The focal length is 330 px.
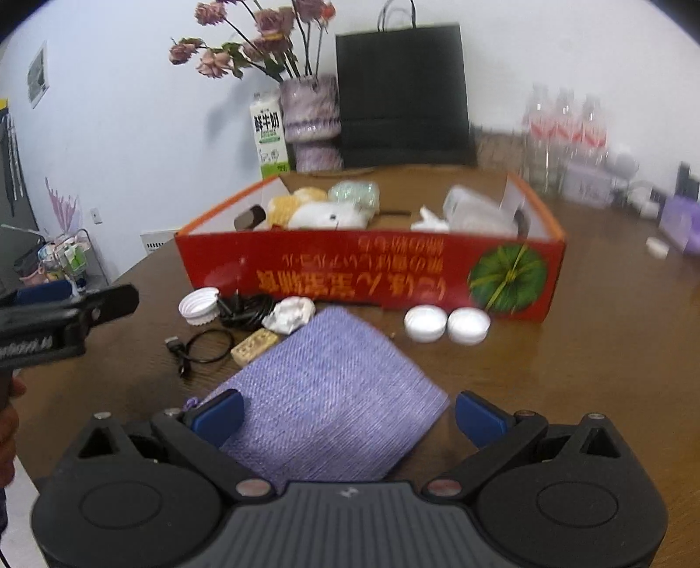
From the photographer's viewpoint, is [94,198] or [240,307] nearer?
[240,307]

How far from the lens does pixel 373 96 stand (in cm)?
52.6

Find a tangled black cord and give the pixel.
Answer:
(247, 311)

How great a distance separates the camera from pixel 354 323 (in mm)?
195

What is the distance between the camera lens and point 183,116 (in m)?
0.780

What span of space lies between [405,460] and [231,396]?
0.310 feet

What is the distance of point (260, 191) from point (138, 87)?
3.130ft

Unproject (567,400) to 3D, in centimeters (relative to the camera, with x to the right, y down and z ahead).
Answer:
(13.6, 5.3, 16.6)

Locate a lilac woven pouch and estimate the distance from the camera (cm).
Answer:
(333,393), 16.0 cm

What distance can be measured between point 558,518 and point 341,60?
2.329 ft

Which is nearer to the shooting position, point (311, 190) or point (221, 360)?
point (221, 360)

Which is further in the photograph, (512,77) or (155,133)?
(155,133)

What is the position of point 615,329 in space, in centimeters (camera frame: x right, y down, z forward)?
(22.2, 1.2, 20.6)

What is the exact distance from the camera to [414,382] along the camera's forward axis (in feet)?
0.582

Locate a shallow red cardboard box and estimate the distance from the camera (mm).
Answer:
[350,275], 244 mm

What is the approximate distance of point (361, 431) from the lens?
152 millimetres

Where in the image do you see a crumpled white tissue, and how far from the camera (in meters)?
(290, 315), 0.244 meters

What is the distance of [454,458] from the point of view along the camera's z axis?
15.2cm

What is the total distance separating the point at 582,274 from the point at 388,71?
49.9 cm

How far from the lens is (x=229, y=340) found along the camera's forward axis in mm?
251

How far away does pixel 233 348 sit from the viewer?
0.243 m

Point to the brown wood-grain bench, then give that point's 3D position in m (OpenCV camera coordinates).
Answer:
(613, 350), at (0.202, 0.027, 0.190)
